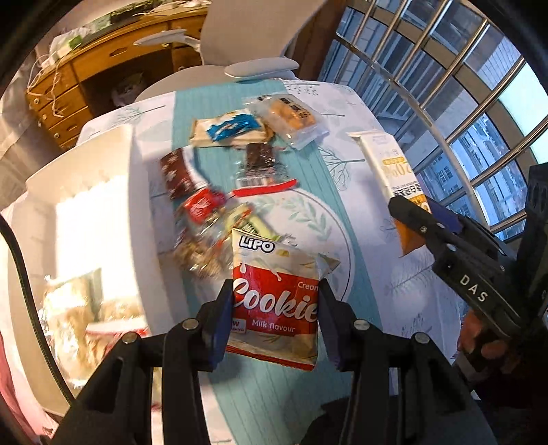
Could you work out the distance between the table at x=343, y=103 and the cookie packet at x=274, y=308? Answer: 470 mm
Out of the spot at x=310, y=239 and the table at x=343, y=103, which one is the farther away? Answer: the table at x=343, y=103
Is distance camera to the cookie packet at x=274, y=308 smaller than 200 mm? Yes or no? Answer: yes
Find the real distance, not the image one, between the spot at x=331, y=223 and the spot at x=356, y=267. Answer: 71 mm
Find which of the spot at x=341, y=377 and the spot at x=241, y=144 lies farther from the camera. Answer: the spot at x=241, y=144
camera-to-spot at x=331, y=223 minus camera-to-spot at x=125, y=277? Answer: 72 mm
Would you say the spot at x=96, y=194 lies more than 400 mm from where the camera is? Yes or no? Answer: no
